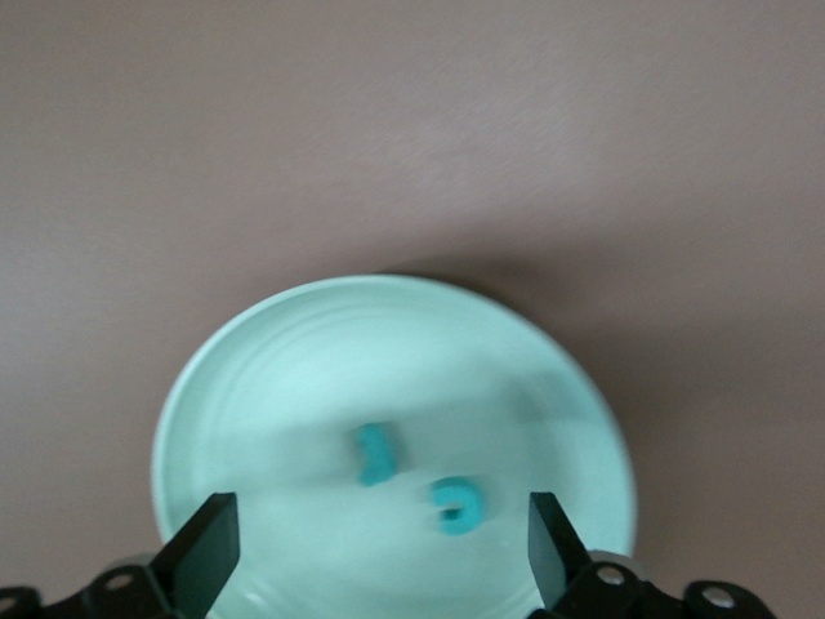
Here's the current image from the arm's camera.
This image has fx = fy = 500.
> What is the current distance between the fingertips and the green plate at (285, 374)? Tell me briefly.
Around 76 millimeters to the green plate.
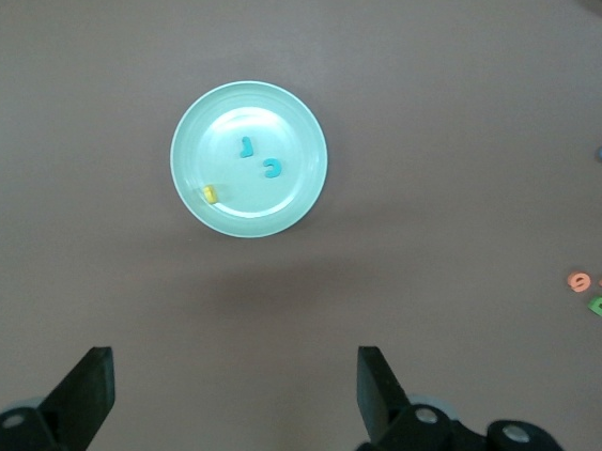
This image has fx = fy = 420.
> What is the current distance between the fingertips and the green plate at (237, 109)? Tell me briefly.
Around 408 millimeters to the green plate.
